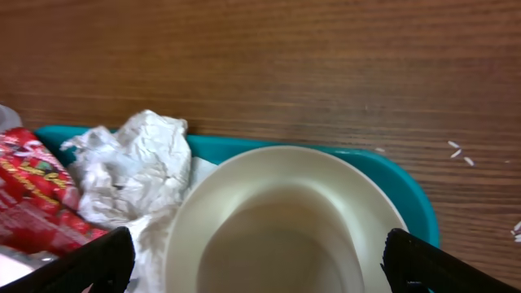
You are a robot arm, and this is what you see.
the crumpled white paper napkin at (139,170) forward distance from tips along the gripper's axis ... 6.7 centimetres
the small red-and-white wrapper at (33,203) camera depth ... 16.7 centimetres
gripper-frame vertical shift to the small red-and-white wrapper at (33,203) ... 3.2 centimetres down
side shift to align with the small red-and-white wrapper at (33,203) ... 14.3 centimetres left
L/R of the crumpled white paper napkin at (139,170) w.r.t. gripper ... left
